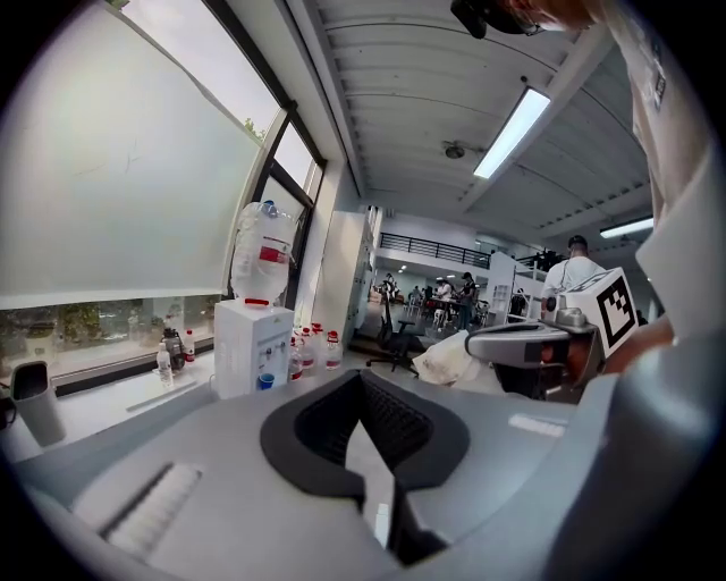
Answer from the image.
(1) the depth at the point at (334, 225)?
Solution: 1.95 m
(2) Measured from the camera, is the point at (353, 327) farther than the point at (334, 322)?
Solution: yes
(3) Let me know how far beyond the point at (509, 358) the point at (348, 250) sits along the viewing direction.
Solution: 1.79 m
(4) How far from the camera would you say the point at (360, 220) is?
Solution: 1.88 m
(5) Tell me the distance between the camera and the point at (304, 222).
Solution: 1.94 m
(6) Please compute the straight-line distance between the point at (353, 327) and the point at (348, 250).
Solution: 1.18 m
